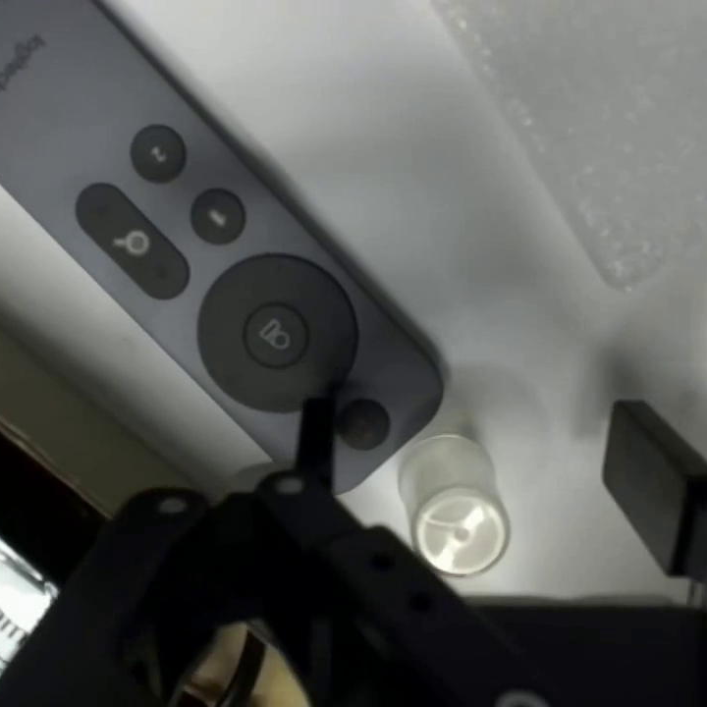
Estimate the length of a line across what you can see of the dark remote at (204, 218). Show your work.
Physical size ≈ 4.5 cm
Edge pixels: (118, 303), (252, 171)
Apparent size = sqrt((252 - 118)^2 + (303 - 171)^2) = 188 px
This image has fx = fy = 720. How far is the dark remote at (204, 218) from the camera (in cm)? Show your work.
Distance = focal length * physical size / apparent size = 720 * 4.5 / 188 = 17.2 cm
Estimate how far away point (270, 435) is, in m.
0.179
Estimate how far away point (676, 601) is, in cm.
19.1
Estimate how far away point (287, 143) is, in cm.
17.0
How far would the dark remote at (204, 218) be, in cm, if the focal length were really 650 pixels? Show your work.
Distance = focal length * physical size / apparent size = 650 * 4.5 / 188 = 15.6 cm
